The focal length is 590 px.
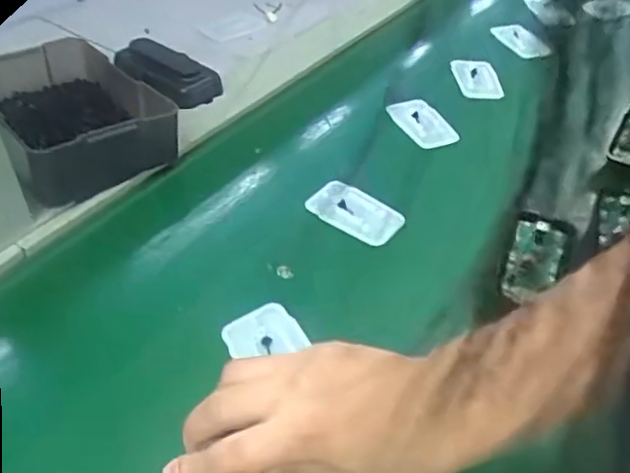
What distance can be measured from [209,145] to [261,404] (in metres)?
0.27

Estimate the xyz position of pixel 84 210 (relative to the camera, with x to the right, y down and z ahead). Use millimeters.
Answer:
(-162, -18, 418)

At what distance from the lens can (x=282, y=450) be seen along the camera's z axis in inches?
9.67

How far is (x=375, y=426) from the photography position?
0.828 ft

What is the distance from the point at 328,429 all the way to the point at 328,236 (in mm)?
201

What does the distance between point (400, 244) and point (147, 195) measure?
19.0 centimetres

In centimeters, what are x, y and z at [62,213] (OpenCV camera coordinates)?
(-17.6, -1.6, 41.4)

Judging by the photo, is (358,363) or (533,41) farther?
(533,41)

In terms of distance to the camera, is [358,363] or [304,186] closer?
[358,363]

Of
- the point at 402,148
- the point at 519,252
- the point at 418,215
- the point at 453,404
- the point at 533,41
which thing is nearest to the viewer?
the point at 453,404

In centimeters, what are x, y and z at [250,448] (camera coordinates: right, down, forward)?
(-2.7, 8.8, 24.7)

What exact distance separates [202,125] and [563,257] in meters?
0.32

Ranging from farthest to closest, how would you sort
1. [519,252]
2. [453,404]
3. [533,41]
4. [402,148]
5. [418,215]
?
[533,41], [402,148], [418,215], [519,252], [453,404]

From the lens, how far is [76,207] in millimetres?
419

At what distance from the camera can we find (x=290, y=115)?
535 mm

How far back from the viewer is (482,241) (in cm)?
46.1

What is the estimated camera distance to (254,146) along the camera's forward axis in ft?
1.65

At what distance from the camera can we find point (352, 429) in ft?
0.82

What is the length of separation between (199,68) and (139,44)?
0.201ft

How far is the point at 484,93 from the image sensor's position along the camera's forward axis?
579 mm

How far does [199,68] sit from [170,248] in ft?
0.61

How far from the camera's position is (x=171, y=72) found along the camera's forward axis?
0.51 meters
